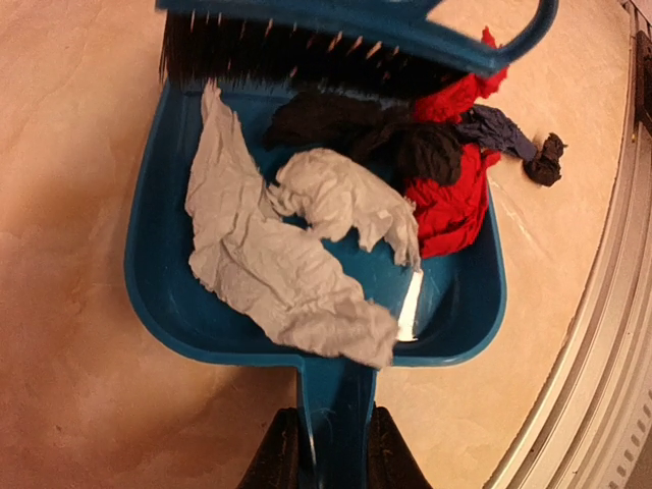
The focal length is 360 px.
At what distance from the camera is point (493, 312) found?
106 millimetres

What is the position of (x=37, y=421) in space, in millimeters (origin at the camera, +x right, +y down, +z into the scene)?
(-106, 65, 91)

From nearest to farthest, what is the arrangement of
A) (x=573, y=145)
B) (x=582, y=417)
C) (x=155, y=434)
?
(x=155, y=434) → (x=582, y=417) → (x=573, y=145)

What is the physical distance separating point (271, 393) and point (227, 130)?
88mm

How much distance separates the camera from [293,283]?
0.099m

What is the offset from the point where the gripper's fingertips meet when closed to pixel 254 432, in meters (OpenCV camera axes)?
(-0.026, 0.013, 0.016)

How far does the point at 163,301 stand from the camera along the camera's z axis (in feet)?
0.319

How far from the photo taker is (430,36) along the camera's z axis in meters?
0.089

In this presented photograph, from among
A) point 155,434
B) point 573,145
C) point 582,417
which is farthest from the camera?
point 573,145

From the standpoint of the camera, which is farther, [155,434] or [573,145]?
[573,145]

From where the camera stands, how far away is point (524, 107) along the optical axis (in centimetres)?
16.8

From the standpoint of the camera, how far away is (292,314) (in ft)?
0.317

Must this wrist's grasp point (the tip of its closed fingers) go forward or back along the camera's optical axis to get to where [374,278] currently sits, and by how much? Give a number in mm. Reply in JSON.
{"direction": "forward", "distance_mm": 26}

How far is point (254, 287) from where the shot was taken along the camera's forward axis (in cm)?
9.8

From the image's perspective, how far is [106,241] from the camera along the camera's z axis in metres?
0.110

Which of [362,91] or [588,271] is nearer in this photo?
[362,91]

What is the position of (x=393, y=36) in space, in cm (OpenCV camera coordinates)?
(1.8, -5.7, 8.7)

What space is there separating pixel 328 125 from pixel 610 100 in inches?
9.80

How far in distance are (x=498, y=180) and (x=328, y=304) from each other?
106mm

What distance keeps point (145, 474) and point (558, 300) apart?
0.192 m

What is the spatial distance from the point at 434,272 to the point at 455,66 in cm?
7.1

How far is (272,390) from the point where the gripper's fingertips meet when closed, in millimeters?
28

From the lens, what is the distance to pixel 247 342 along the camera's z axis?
10.0 cm

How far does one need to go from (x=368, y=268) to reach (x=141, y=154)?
92 mm

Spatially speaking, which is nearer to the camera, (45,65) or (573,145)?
(45,65)

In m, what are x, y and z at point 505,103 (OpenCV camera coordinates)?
(0.095, -0.075, 0.165)

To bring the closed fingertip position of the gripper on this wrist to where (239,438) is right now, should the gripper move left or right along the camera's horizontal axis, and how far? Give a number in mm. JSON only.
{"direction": "left", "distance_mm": 31}
